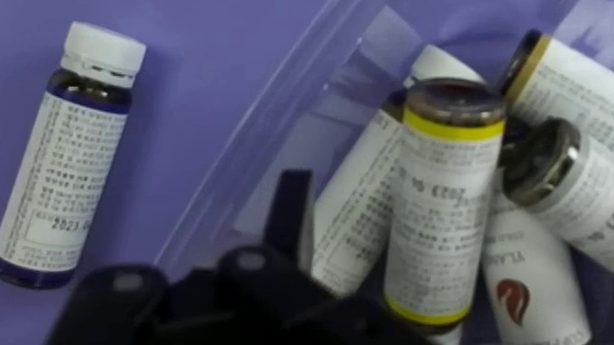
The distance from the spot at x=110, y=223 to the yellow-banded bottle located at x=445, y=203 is 11.8 cm.
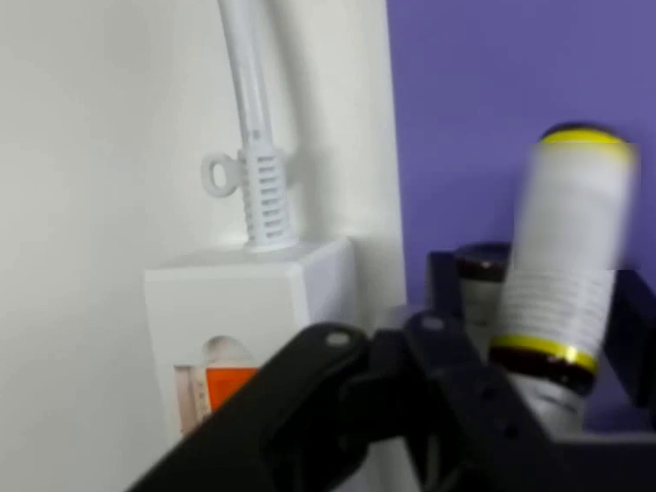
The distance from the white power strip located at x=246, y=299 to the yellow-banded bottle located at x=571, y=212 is 8.4 cm.
